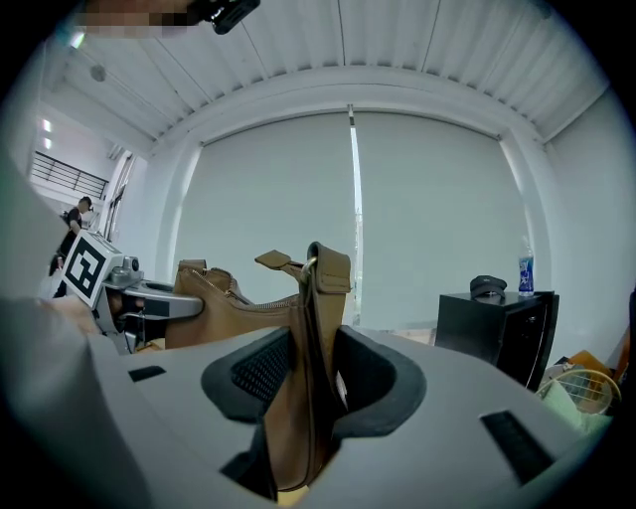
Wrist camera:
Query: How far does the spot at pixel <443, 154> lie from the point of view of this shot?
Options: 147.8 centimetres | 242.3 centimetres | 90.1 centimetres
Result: 90.1 centimetres
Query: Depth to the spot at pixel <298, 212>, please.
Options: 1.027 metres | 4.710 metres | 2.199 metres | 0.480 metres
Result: 1.027 metres
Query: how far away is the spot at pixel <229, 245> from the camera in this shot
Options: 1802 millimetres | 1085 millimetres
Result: 1085 millimetres
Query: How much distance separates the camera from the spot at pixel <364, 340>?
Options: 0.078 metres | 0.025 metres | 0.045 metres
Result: 0.078 metres
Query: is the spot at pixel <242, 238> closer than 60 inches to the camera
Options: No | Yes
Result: Yes
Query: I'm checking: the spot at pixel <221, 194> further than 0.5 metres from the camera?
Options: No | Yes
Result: Yes
